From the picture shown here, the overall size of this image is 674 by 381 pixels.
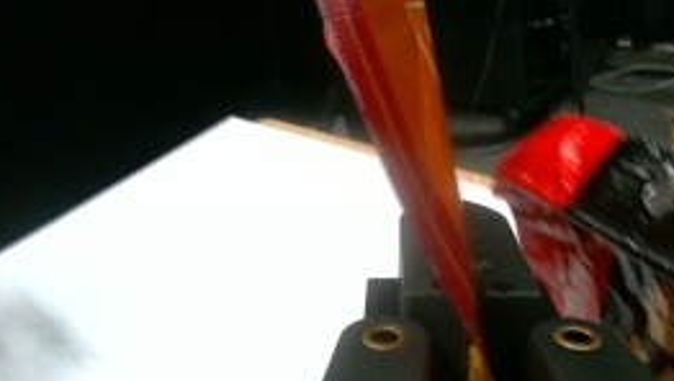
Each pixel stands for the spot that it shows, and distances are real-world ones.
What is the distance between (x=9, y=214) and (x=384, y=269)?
1.061 metres

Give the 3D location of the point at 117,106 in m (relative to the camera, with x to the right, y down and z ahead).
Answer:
(-0.507, -0.192, 1.368)

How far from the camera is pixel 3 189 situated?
4.029 feet

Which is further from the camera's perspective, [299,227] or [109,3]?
[109,3]

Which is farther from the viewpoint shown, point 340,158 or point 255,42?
point 255,42

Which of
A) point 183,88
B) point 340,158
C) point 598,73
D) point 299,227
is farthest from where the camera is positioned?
point 598,73

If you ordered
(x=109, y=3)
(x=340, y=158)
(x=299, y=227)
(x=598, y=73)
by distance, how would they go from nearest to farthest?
(x=299, y=227)
(x=340, y=158)
(x=109, y=3)
(x=598, y=73)

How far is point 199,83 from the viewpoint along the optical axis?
4.983 feet

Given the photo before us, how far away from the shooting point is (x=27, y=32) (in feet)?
3.964

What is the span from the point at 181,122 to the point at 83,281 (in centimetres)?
98.3

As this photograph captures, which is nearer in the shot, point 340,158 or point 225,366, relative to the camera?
point 225,366

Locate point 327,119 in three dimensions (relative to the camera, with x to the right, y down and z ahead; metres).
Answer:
(-0.024, -0.222, 1.803)

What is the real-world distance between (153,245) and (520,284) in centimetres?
55.8

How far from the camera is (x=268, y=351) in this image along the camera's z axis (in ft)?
1.388

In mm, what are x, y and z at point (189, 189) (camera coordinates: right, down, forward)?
(-171, 0, 674)

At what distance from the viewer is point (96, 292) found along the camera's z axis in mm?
548

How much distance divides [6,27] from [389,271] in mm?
1072

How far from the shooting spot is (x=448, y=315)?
0.075 meters

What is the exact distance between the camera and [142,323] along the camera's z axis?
491mm

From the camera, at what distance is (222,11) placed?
1.525 meters

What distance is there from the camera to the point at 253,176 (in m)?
0.659

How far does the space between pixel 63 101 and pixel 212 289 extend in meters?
0.953

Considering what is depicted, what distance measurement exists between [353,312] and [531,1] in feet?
4.870
